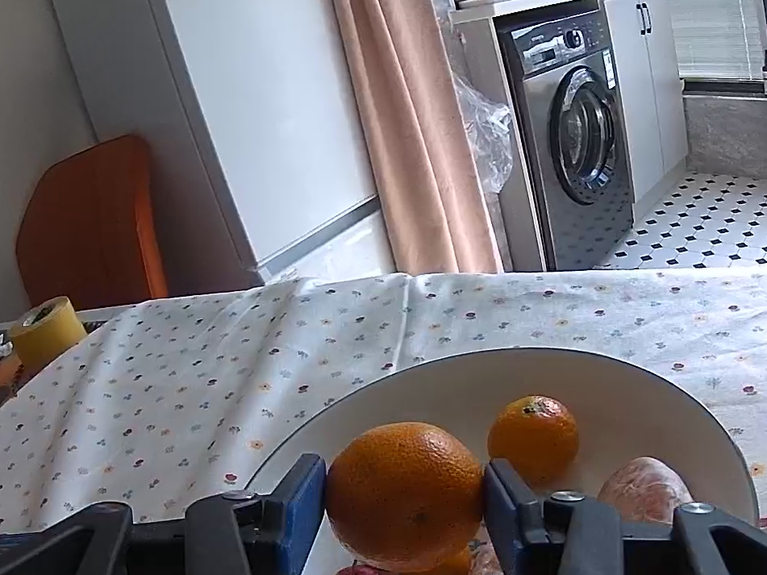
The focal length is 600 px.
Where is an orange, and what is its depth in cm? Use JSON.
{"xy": [405, 489], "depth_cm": 12.2}
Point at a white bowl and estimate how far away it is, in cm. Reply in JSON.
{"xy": [629, 412], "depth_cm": 24.7}
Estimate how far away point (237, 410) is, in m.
0.366
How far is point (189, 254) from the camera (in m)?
1.147
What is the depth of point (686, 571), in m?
0.073
